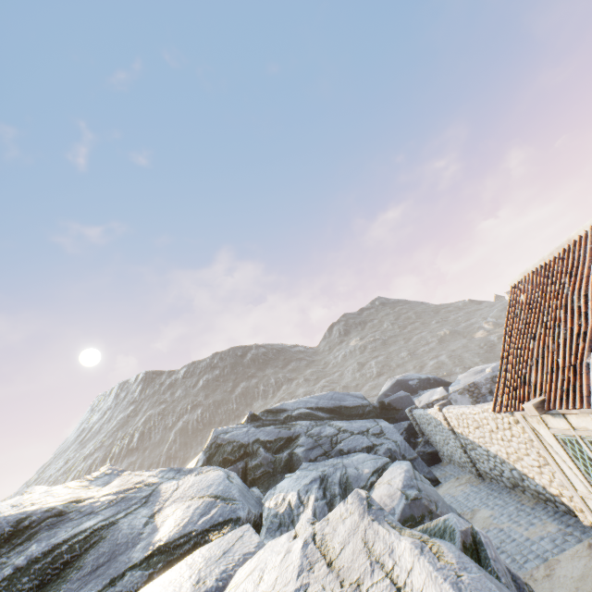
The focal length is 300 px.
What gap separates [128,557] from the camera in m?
7.68

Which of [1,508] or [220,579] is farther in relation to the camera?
[1,508]

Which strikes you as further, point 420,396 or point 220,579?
point 420,396

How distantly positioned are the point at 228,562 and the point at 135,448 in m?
89.5

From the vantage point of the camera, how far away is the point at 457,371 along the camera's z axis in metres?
50.7

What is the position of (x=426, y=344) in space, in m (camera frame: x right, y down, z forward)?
(33.36, 12.38, 75.44)

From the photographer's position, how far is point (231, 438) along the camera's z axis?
1795 cm

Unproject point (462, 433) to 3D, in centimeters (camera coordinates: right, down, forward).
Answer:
(702, 578, 1245)

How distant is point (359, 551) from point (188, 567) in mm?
4861

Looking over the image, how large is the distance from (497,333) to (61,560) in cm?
7404

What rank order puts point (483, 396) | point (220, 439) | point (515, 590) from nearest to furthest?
1. point (515, 590)
2. point (220, 439)
3. point (483, 396)

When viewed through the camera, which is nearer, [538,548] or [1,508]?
[538,548]

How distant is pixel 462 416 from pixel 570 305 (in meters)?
6.89

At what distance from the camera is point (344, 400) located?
886 inches

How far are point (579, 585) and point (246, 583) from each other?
21.7 feet

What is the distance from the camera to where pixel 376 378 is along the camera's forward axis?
66000 mm

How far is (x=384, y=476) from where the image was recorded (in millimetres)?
10508

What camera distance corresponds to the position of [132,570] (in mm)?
7145

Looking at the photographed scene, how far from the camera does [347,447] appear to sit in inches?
616

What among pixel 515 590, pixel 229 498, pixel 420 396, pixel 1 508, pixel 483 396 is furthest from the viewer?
pixel 420 396

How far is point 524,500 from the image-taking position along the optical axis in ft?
31.2

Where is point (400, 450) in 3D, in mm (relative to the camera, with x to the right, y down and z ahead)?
(5339, 7950, 15188)

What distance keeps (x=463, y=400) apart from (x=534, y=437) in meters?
13.4
